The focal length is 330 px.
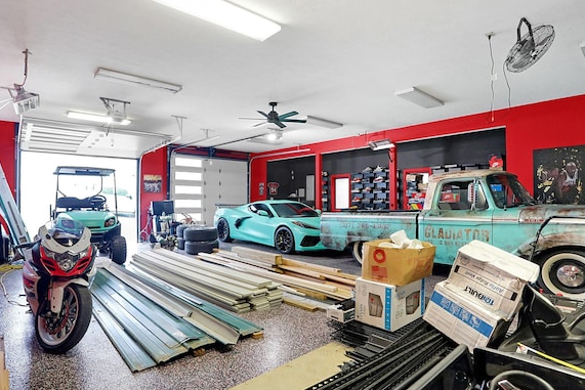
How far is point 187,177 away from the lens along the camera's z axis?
11.4 metres

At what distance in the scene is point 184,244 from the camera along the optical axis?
7.03 meters

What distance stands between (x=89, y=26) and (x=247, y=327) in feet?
11.5

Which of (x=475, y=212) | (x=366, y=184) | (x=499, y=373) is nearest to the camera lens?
(x=499, y=373)

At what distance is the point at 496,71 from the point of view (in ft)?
15.8

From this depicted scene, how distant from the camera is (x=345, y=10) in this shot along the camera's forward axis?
10.8 feet

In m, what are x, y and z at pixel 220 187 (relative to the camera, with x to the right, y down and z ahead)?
(-2.67, -0.26, 12.20)

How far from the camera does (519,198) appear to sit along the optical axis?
4.44 meters

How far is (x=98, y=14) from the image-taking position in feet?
10.9

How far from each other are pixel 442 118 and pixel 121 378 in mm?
7663

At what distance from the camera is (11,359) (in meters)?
2.37

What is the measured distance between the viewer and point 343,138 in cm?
999

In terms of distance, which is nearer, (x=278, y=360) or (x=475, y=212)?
(x=278, y=360)

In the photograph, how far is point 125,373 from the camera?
7.26 feet

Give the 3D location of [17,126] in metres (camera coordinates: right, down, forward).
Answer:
(-6.61, -1.65, 7.88)

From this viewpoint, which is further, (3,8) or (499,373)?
(3,8)

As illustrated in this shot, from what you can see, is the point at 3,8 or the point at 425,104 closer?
the point at 3,8

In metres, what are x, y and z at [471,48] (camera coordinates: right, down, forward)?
(2.22, -1.81, 4.12)

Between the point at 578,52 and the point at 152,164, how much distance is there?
33.7 ft

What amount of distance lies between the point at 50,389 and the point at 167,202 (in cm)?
715

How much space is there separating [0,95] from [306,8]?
5773 mm

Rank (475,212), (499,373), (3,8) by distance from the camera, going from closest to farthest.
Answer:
(499,373) → (3,8) → (475,212)

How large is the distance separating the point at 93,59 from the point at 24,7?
121 cm
